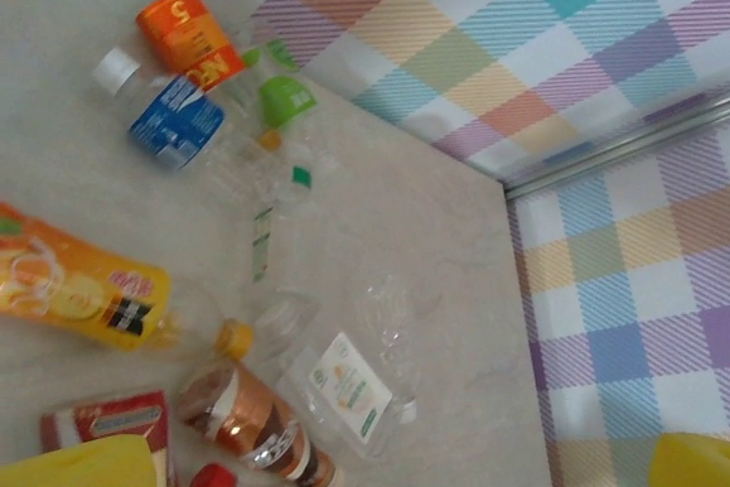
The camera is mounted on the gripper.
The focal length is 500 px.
Query: Moving the orange cap located at <233, 341> only sideways to close the gap with the white ribbed cap located at <116, 68>, does it go right or left?
Result: left
Query: Which way should a wrist camera swing, left or right, to re-center its view from the white ribbed cap located at <116, 68> to the orange cap located at <233, 341>?
Result: right
Query: If an opening were sized for the white ribbed cap located at <116, 68> but the white bottle located at <169, 114> needed to pass through, would it be too wide or too narrow?
Result: too narrow
Query: Photographed from the same distance, which would take up fewer pixels in the image, the white bottle located at <169, 114> or the white ribbed cap located at <116, 68>?
Result: the white ribbed cap
